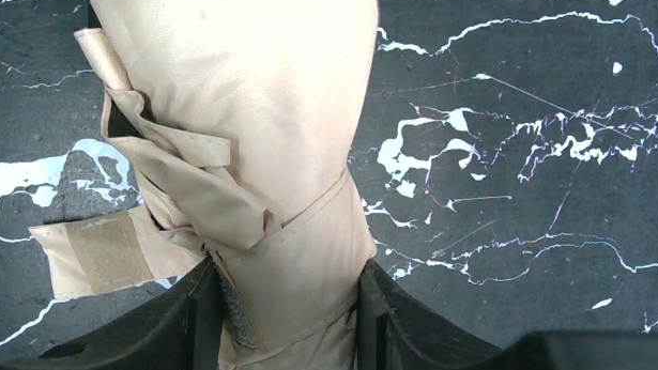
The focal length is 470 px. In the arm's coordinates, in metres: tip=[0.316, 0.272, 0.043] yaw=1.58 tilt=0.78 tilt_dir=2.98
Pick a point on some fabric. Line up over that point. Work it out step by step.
Fabric: at (229, 50)
Spot straight below the gripper: (289, 265)
Error right in the image ≈ -0.017 m
Error up in the image ≈ 0.060 m
Image right, in the arm's axes = (cos(yaw), sin(yaw)) = (cos(1.58), sin(1.58)) = (-0.009, 1.000)
Image up, in the arm's axes = (-sin(yaw), cos(yaw)) = (-1.000, -0.009)
Move = error right × image right + error up × image up = -0.017 × (-0.009, 1.000) + 0.060 × (-1.000, -0.009) = (-0.060, -0.018) m
New position = tip + move = (0.316, 0.272) + (-0.060, -0.018) = (0.256, 0.254) m
Length of the move = √((-0.060)² + (-0.018)²) = 0.063 m
Lined up before the move (within 0.02 m)? 0.063 ≥ 0.02, so no
